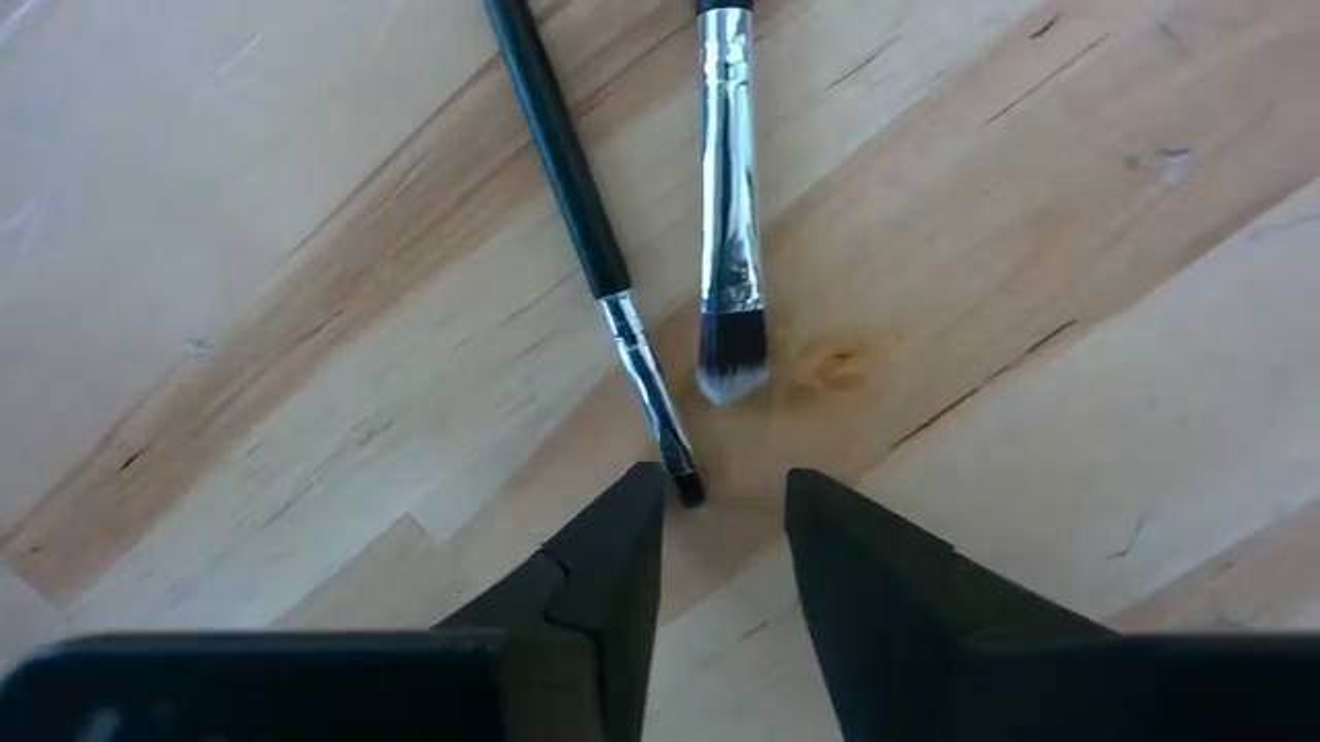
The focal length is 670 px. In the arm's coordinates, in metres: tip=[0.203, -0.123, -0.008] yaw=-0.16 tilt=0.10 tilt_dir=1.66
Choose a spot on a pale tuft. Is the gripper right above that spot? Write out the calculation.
Pale tuft: pixel (733, 382)
Going straight down, the gripper lands at: (727, 493)
Error right in the image ≈ 0.000 m
Error up in the image ≈ 0.020 m
Image right, in the arm's axes = (cos(yaw), sin(yaw)) = (cos(-0.16), sin(-0.16)) = (0.987, -0.159)
Image up, in the arm's axes = (-sin(yaw), cos(yaw)) = (0.159, 0.987)
Move = error right × image right + error up × image up = 0.000 × (0.987, -0.159) + 0.020 × (0.159, 0.987) = (0.003, 0.020) m
New position = tip + move = (0.203, -0.123) + (0.003, 0.020) = (0.206, -0.103) m
Distance to move = √(0.003² + 0.020²) = 0.02022 m
Lined up (within 0.02 m)? 0.02022 ≥ 0.02, so no
